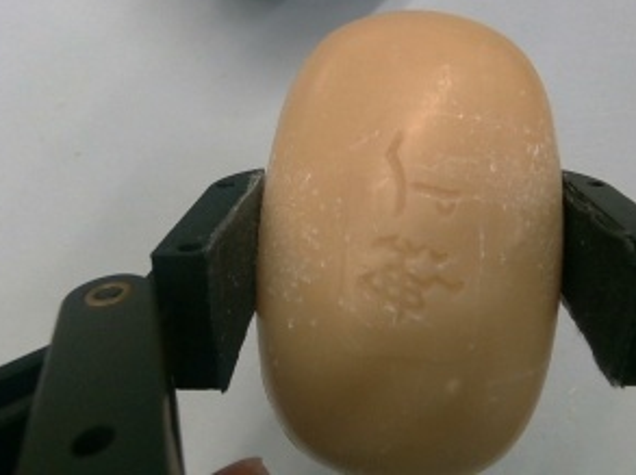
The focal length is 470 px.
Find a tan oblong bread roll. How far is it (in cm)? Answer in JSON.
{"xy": [409, 254], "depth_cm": 7.7}
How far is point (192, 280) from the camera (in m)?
0.073
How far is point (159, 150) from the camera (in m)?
0.185
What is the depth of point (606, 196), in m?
0.092
